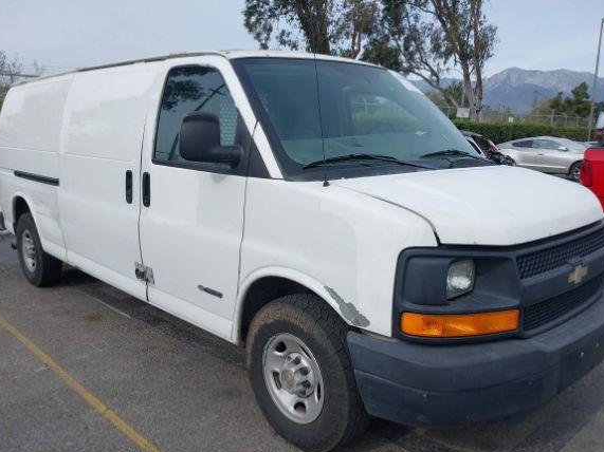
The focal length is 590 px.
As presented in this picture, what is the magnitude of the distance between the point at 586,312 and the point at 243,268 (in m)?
1.85

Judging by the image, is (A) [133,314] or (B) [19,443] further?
(A) [133,314]

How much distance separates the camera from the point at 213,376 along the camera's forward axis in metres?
4.08

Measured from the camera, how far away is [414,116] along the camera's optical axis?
3946 millimetres

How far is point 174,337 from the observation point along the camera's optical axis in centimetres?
481

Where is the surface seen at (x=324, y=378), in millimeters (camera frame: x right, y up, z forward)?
(107, -736, 2842)

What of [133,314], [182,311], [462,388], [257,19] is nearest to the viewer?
[462,388]

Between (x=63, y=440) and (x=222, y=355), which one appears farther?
(x=222, y=355)

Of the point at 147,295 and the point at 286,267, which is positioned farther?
the point at 147,295

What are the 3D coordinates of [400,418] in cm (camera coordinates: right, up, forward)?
(44, -86, 262)

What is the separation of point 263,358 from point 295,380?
26 cm

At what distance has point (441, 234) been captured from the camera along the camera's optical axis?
252 cm

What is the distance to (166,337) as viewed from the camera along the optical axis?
4.82 meters

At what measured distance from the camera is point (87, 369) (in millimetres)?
4198

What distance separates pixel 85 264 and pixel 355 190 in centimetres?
301

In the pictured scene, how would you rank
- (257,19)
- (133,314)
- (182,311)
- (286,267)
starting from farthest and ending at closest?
(257,19)
(133,314)
(182,311)
(286,267)

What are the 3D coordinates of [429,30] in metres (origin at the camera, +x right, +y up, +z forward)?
(7.63, 11.68, 35.47)

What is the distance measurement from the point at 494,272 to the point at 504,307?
0.16 metres

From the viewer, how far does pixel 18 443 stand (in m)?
3.22

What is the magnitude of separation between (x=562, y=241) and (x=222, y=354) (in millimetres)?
2600

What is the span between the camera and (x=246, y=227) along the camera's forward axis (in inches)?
128

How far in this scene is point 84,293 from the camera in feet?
19.9

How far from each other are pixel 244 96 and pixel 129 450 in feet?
6.64
